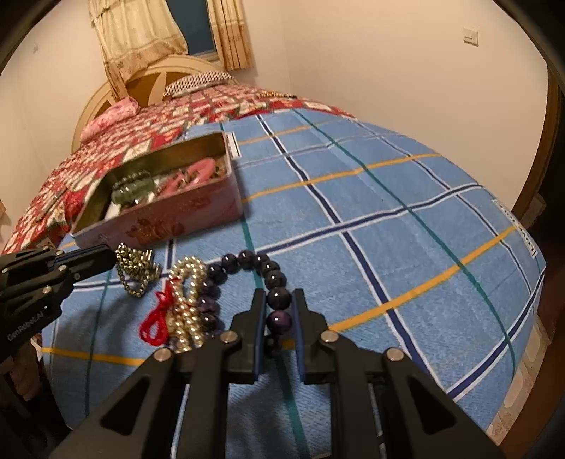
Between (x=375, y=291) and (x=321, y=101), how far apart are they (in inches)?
78.92

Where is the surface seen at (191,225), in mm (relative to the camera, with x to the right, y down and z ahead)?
(-79, -15, 194)

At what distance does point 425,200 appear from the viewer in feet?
0.604

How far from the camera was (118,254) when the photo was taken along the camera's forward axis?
147 mm

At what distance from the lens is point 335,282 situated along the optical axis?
0.478 feet

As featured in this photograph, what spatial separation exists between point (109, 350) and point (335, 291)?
0.595 ft

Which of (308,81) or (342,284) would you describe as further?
(308,81)

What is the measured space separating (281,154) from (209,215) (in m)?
0.149

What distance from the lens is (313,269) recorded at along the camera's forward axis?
0.156 m

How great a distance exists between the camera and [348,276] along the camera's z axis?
14.7cm

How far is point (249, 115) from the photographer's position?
46.1 cm

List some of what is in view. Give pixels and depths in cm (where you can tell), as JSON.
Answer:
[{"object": "blue checked cloth", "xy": [388, 229], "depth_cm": 16.9}, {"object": "dark purple bead bracelet", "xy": [278, 298]}]

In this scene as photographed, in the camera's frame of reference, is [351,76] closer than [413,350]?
No

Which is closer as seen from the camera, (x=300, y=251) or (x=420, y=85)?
(x=300, y=251)

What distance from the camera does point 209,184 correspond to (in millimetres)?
173

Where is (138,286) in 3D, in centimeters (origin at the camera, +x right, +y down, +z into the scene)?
(-11.7, 3.9, 15.6)

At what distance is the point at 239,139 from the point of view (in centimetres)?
33.7

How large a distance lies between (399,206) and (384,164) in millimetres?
80
